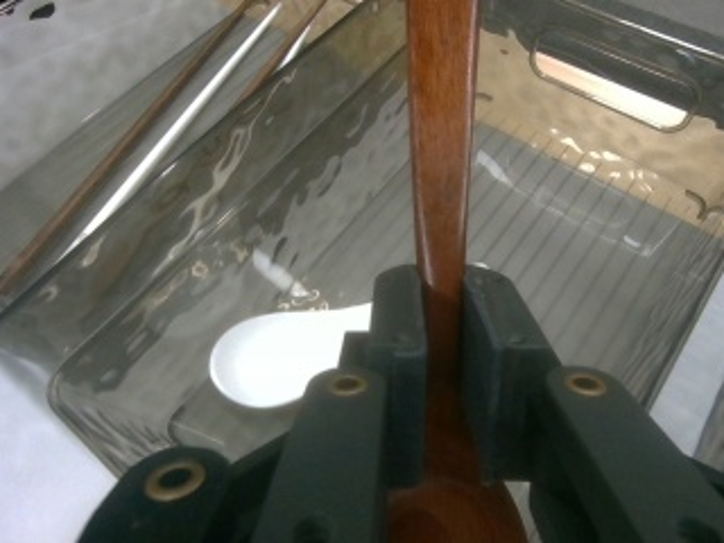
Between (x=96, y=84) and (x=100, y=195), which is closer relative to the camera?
(x=100, y=195)

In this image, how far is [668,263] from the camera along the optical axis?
0.759ft

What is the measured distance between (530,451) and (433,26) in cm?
7.2

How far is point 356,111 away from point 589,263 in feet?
0.474

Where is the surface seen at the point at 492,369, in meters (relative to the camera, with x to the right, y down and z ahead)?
(0.020, 0.015, 0.074)

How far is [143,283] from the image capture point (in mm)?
217

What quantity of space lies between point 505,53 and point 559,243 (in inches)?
4.29

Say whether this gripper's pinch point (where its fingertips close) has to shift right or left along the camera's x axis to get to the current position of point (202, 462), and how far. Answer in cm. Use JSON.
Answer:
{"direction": "left", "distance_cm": 3.6}

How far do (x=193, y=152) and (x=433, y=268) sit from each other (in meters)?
0.142

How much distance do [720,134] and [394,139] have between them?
160 millimetres

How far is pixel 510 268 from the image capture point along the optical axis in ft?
0.789

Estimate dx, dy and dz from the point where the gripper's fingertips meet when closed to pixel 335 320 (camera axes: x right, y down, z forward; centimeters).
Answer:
(-2.8, 1.3, 11.2)

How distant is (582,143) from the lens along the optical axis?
266 mm

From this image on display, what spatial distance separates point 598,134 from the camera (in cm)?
26.1

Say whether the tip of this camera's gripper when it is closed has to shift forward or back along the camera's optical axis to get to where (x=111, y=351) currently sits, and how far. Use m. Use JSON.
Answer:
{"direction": "forward", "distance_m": 0.058}

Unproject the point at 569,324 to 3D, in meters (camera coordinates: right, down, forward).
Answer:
(0.097, 0.025, 0.224)

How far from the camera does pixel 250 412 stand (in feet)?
0.730

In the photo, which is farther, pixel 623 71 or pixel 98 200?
pixel 98 200

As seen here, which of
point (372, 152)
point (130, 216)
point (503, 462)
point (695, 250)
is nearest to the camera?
point (503, 462)

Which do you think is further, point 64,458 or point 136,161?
point 136,161

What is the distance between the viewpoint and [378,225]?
261 millimetres

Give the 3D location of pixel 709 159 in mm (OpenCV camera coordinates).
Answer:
(168, -54, 225)

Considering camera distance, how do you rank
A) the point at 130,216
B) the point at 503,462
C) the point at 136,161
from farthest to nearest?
the point at 136,161, the point at 130,216, the point at 503,462

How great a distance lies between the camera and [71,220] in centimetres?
28.0

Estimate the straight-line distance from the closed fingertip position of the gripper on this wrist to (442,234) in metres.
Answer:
0.026

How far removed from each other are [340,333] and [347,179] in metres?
0.087

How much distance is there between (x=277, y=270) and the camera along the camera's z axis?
9.68 inches
